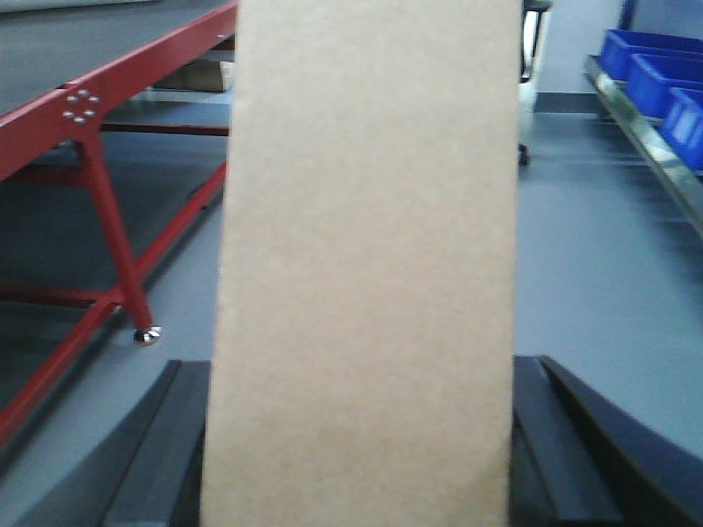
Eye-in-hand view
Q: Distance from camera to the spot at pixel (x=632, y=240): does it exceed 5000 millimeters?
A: no
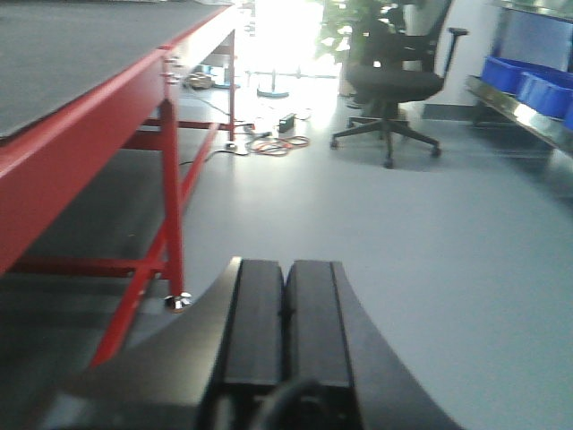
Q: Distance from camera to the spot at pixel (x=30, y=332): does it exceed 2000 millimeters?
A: no
